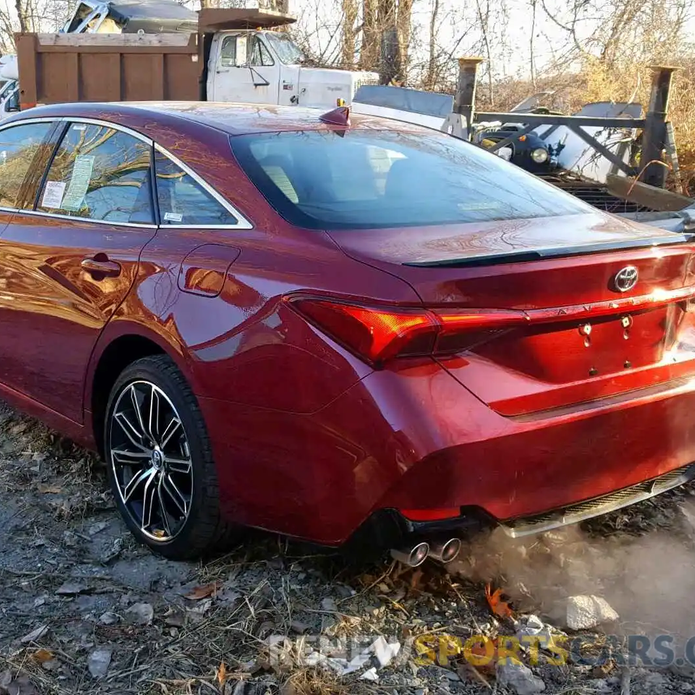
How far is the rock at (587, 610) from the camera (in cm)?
286.7
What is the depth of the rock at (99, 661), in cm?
272.5
